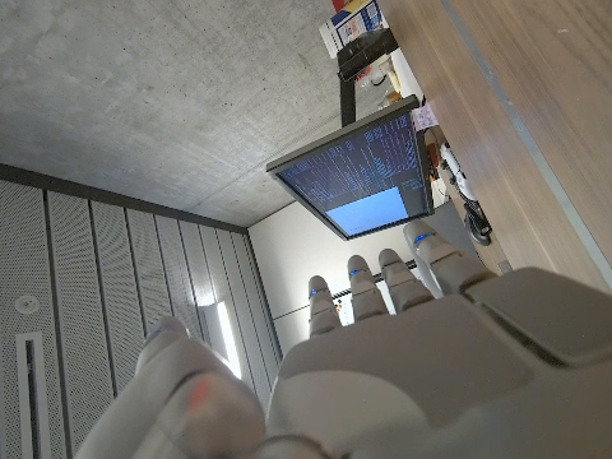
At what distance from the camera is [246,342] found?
218.3 cm

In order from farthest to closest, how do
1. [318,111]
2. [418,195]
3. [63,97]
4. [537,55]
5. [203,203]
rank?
[203,203] > [318,111] > [63,97] > [418,195] > [537,55]

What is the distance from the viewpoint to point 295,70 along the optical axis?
4.560 feet

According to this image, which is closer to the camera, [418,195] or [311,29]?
[418,195]

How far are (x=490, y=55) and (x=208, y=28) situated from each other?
111.1 centimetres

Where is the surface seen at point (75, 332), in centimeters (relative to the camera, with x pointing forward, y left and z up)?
(122.3, 103.8, -42.6)

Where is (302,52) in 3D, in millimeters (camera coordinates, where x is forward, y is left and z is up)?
(1323, 16, 737)

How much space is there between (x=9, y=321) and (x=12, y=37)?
0.925m

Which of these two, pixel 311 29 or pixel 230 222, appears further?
pixel 230 222

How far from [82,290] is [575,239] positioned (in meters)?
1.716

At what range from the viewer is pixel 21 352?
40.87 inches

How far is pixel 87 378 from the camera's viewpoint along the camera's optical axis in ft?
3.900

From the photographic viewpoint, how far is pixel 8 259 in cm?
112.3

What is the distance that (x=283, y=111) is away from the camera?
1607 millimetres

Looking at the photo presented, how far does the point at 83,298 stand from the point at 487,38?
167.9 centimetres

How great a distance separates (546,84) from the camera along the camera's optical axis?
0.210 m

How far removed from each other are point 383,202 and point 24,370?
146.3cm

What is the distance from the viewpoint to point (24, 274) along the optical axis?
1.152 metres

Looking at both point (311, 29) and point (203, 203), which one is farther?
point (203, 203)

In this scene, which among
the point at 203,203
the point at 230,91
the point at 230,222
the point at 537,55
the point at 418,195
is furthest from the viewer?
the point at 230,222

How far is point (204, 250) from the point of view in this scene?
2188mm

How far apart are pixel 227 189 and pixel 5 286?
50.44 inches

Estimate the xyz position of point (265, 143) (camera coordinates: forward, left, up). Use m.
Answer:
(1.790, 0.253, 0.494)
